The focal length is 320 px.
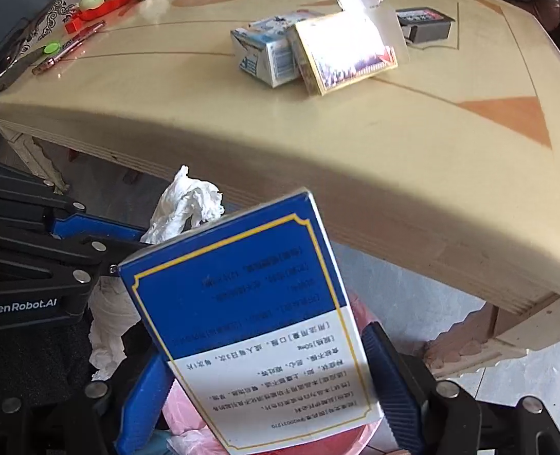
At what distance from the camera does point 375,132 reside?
21.2cm

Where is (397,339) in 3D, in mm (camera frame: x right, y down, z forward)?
(235, 218, 568)

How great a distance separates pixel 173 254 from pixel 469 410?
90mm

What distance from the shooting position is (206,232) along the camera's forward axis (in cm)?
8.3

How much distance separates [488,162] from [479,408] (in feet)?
0.63

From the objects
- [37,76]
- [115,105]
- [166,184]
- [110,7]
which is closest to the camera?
[115,105]

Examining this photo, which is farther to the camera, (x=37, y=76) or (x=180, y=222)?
(x=37, y=76)

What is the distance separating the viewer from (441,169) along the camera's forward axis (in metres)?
0.19

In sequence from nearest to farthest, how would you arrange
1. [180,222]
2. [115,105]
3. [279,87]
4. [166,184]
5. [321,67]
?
[180,222] → [321,67] → [279,87] → [115,105] → [166,184]

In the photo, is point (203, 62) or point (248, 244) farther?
point (203, 62)

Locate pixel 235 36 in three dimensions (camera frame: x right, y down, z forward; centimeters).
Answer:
(-3.9, -17.3, 24.5)

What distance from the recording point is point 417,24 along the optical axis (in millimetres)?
272

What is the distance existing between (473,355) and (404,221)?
0.29m

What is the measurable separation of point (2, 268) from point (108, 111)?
0.26 meters

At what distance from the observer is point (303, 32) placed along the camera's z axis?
0.20 meters

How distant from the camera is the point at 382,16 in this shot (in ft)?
0.73

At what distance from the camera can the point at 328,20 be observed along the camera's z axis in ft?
0.66

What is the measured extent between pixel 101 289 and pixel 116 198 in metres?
0.81

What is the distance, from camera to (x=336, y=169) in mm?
200

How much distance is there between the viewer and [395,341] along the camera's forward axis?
1.856 ft

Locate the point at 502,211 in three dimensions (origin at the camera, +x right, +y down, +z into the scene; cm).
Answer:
(14.5, -1.3, 16.9)

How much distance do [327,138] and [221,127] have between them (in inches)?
3.14
